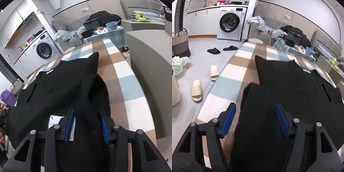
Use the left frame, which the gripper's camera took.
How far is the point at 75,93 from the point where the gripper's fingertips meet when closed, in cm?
7.2

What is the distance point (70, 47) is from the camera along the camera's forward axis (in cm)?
184.4

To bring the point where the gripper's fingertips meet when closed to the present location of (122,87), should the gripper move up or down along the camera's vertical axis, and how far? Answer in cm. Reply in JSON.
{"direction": "up", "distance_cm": 4.2}

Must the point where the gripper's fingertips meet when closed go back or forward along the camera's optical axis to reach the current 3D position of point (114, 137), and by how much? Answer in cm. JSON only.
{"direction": "back", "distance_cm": 6.4}

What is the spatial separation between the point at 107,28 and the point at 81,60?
3.536 feet

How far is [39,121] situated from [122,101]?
0.214m

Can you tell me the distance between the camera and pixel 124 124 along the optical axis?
12.5 cm

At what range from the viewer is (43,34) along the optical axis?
5.645 ft

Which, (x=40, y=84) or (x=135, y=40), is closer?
(x=135, y=40)

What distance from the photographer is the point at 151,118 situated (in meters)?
0.106

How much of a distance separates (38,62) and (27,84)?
2.256 meters

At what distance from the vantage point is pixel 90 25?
110.9 cm

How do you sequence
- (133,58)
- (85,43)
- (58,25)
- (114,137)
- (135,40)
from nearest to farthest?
(114,137), (135,40), (133,58), (85,43), (58,25)

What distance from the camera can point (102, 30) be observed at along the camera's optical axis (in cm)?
98.9

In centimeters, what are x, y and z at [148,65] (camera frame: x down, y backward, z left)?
(-7.2, -19.7, -20.2)

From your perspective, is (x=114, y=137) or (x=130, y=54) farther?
(x=130, y=54)

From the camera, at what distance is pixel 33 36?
1.873m

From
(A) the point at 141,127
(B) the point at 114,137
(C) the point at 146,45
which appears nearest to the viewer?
(B) the point at 114,137

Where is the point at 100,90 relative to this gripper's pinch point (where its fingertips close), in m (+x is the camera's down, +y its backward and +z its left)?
(-0.036, -0.049, -0.030)

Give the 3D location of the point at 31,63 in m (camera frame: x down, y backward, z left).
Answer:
(-0.862, -2.410, 2.020)

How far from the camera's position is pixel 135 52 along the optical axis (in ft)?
0.914

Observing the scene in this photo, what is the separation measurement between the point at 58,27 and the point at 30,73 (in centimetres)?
207.6

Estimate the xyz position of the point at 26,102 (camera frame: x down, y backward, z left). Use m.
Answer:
(0.077, -0.327, 0.307)

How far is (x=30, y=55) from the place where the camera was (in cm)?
215.7

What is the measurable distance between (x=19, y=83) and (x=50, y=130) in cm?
206.0

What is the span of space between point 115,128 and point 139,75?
1.115ft

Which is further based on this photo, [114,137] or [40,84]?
[40,84]
